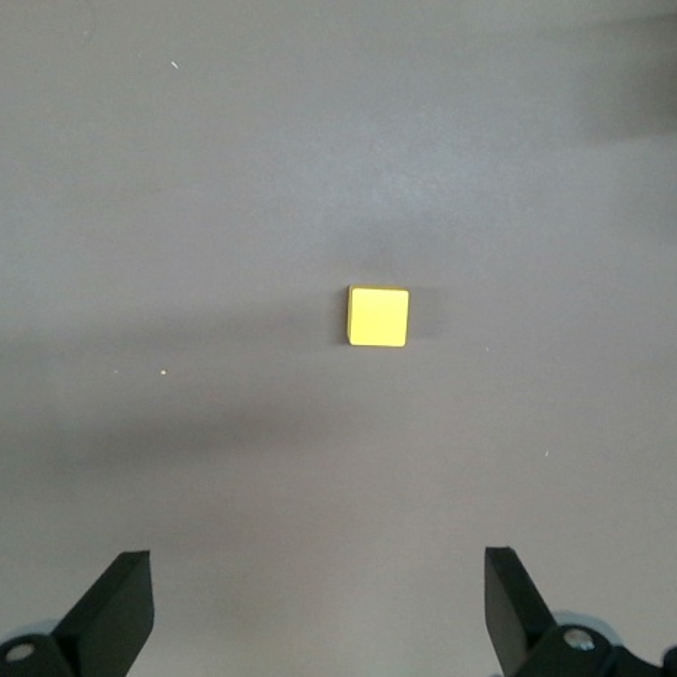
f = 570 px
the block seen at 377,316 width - 5.4 centimetres
